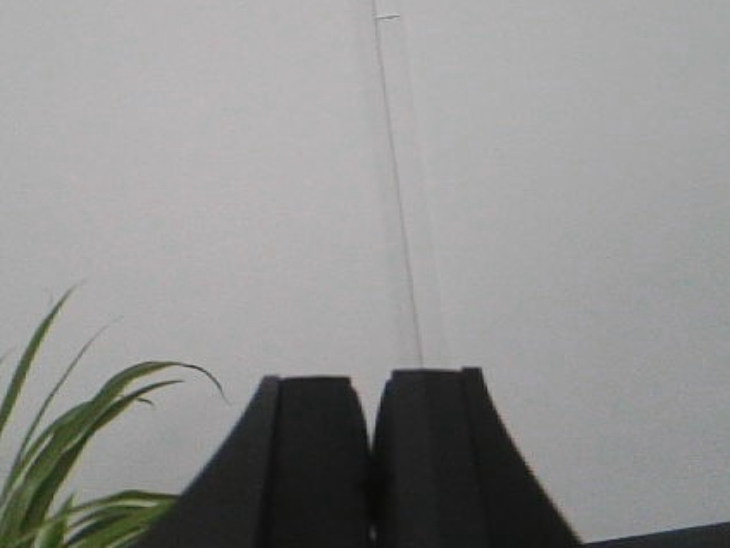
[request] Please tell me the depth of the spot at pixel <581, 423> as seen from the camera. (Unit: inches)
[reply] 36.0 in
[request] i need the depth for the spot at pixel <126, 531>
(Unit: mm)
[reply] 510 mm
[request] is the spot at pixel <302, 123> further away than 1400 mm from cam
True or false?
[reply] false
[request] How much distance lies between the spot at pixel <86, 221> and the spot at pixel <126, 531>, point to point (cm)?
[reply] 42.6 cm
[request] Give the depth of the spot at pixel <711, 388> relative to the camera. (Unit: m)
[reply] 0.917 m
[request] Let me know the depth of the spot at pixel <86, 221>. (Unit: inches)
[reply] 33.7 in
